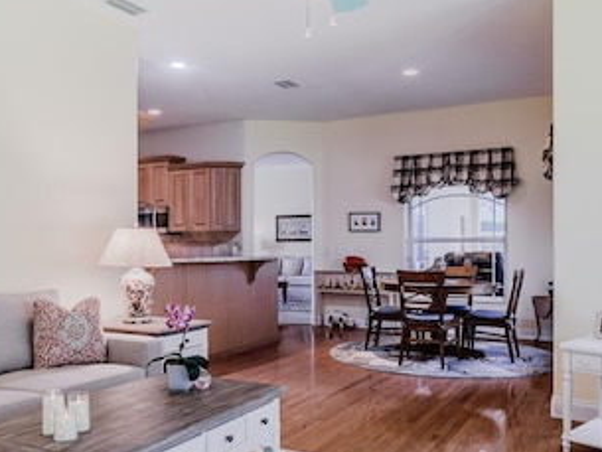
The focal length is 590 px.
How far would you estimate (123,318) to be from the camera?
4.30 m

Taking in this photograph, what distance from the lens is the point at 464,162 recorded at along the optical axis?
7.59 m

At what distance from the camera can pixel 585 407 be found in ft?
13.0

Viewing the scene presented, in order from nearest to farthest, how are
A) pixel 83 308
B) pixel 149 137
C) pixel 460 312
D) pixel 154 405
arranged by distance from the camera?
pixel 154 405 < pixel 83 308 < pixel 460 312 < pixel 149 137

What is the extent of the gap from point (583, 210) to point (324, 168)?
197 inches

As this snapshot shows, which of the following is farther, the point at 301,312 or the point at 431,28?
the point at 301,312

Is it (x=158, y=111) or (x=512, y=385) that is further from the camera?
(x=158, y=111)

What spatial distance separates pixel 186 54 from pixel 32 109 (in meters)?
1.83

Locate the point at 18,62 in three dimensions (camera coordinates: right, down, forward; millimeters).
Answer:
(-1867, -1075, 3939)

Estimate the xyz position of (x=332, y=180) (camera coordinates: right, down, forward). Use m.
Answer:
(0.45, -0.64, 8.64)

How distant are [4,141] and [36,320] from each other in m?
1.21

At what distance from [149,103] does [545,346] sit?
18.6ft

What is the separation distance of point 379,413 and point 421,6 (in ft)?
9.82

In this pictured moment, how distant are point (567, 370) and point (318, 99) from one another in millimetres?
4801

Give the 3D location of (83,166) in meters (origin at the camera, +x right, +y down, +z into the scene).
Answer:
(-1.62, -0.43, 4.41)

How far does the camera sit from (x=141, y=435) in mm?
2011

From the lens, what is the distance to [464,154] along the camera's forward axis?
7.63 meters

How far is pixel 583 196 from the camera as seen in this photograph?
4.01m

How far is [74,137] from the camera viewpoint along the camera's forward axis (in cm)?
434

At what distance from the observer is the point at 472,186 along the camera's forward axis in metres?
7.57

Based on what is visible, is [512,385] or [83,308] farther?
[512,385]

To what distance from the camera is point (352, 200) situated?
8.47 metres

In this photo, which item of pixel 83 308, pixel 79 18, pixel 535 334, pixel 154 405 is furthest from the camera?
pixel 535 334
